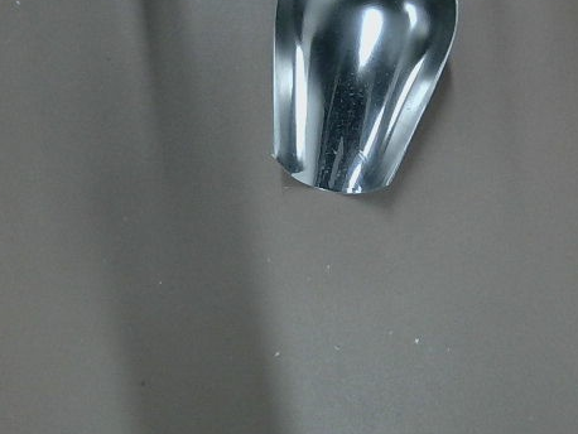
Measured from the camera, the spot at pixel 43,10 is 35.6 cm away.
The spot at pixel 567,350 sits 34.8 cm from the camera.
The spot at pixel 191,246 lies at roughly 36.0 cm from the camera.
